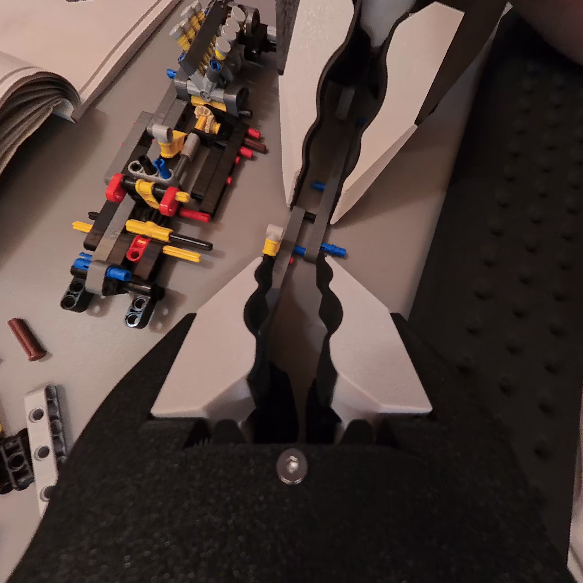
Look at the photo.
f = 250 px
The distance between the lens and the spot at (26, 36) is 165 millimetres.
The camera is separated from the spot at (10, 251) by 138 millimetres.
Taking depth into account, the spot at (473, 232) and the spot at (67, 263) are 231 millimetres apart.
